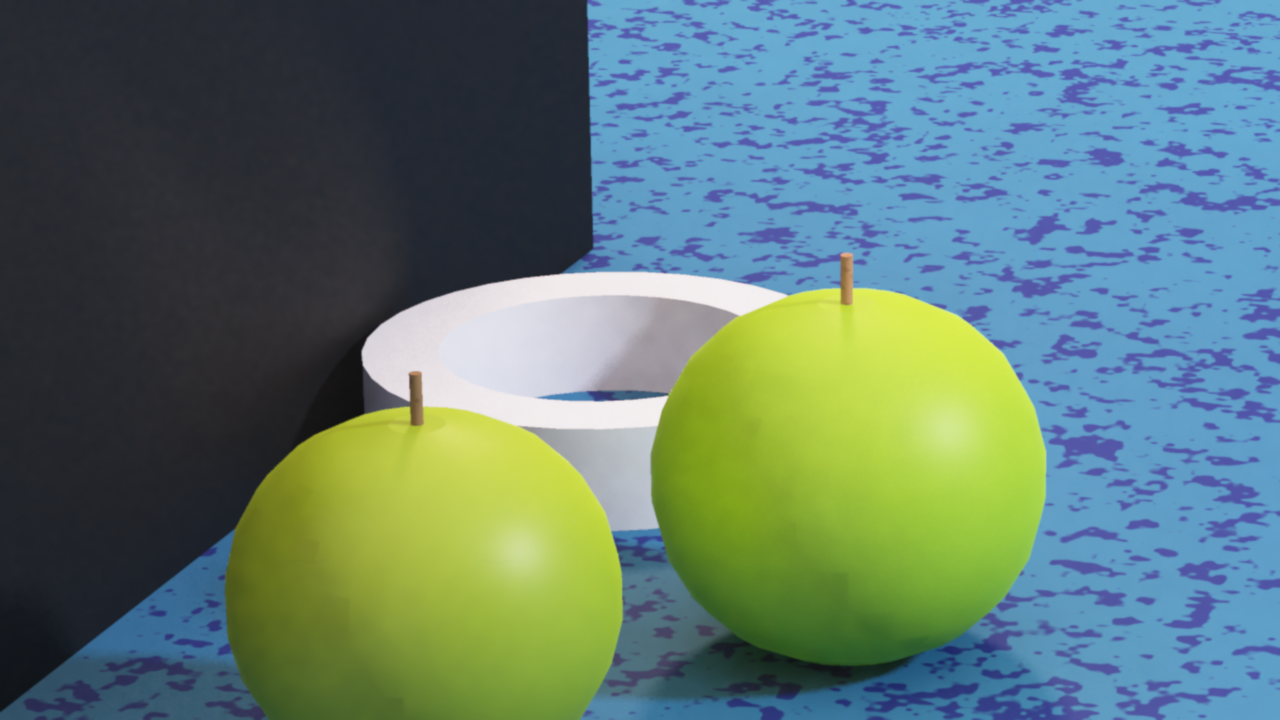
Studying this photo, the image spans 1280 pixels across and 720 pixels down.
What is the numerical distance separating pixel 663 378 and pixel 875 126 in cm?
23.4

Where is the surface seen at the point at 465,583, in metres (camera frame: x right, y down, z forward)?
(-0.032, 0.041, 0.826)

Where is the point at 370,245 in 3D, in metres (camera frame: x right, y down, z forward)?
(-0.063, -0.027, 1.050)

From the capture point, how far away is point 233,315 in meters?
0.98

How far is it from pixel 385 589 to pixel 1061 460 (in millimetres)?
248

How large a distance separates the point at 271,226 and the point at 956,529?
0.643 feet

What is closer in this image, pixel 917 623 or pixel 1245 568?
pixel 917 623

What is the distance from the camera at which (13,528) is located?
0.90 m

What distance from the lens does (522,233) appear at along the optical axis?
1.14 m

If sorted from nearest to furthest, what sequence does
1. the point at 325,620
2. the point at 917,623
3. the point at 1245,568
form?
the point at 325,620
the point at 917,623
the point at 1245,568

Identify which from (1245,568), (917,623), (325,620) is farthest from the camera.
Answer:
(1245,568)

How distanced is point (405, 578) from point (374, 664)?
0.67 inches

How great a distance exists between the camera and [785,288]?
115.0 cm

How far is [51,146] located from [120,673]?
109 millimetres

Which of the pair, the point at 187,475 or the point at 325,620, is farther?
the point at 187,475

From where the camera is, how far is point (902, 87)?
1328 mm

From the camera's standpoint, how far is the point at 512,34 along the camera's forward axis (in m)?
1.12

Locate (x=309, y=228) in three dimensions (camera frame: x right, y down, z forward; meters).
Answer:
(-0.075, -0.030, 1.018)

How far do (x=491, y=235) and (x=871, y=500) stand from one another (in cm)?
26.4

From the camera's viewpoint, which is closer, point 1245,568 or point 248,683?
point 248,683

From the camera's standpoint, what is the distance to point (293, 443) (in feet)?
3.35

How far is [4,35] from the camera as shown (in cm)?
87.6

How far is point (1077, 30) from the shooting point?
1.39 m
